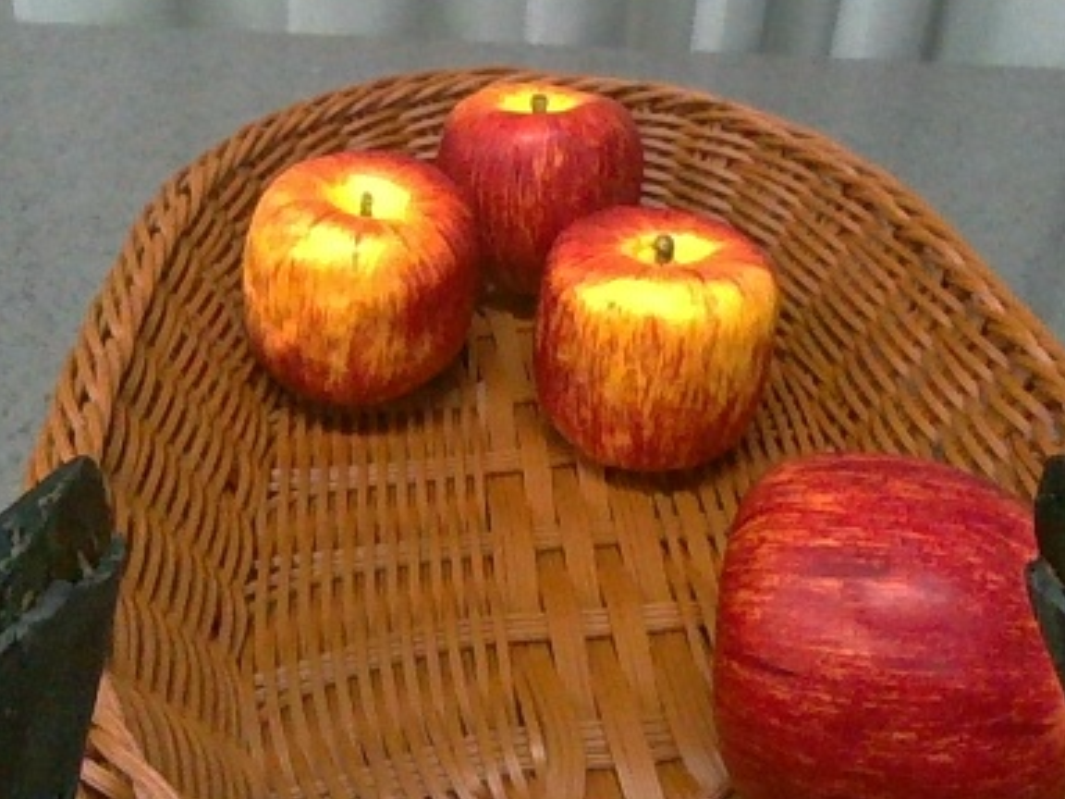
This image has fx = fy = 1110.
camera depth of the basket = 25 centimeters.
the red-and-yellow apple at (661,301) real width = 6 centimeters.
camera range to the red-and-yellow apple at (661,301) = 28 centimeters.
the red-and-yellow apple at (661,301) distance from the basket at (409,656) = 11 centimeters.
